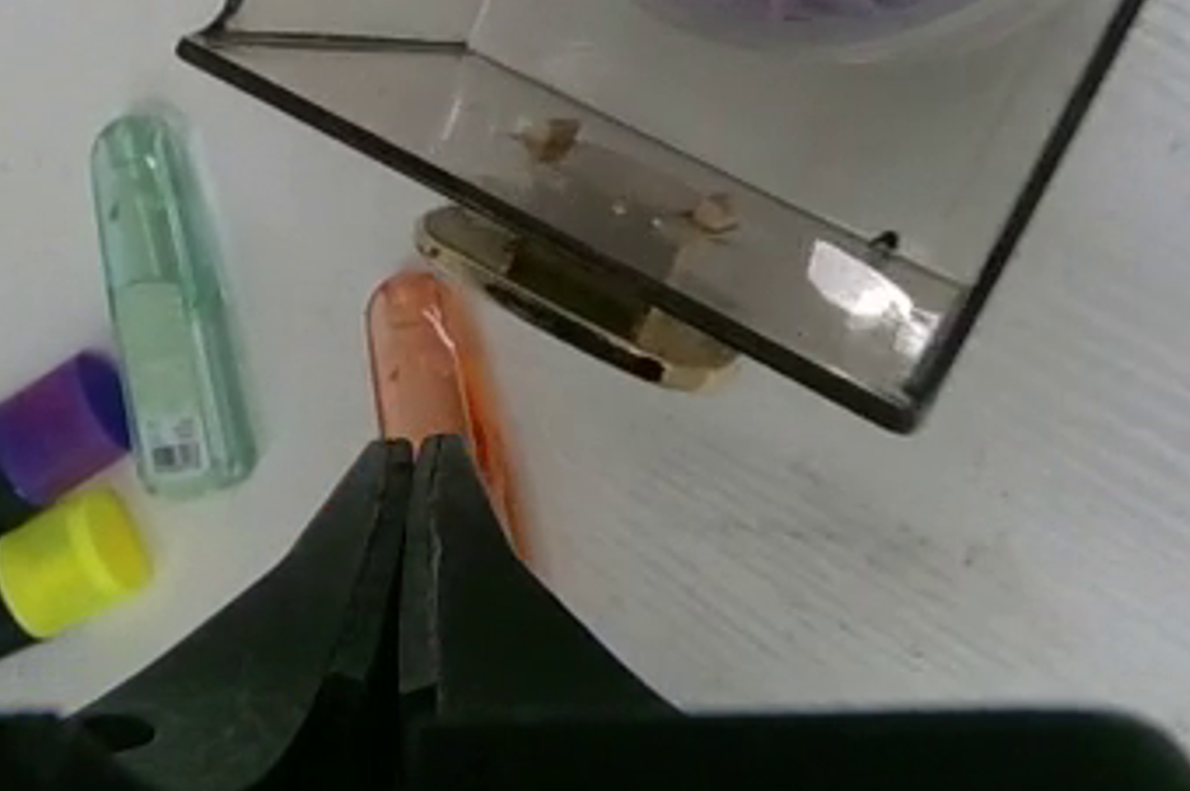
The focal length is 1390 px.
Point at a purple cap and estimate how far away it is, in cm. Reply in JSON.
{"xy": [61, 428], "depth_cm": 31.3}
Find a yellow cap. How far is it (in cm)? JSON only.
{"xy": [78, 558], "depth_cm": 31.5}
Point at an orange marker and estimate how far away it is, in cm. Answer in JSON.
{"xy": [428, 358], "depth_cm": 27.8}
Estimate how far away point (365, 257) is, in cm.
29.3
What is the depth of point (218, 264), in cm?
30.8
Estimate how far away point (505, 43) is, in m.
0.27
